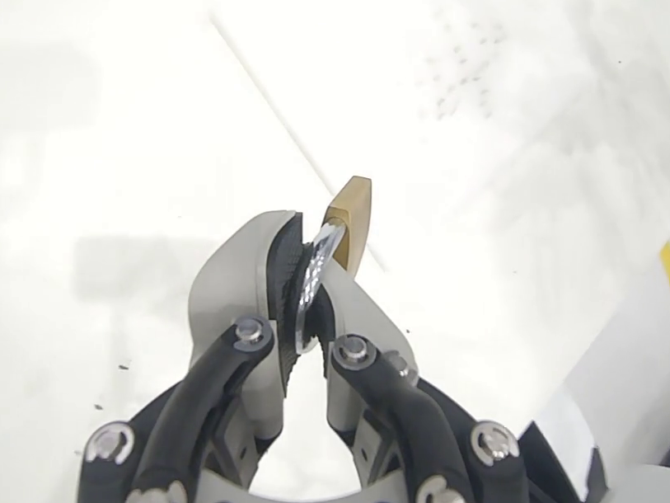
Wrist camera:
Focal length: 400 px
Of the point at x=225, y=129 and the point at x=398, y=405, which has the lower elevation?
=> point at x=225, y=129
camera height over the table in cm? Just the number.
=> 23.7
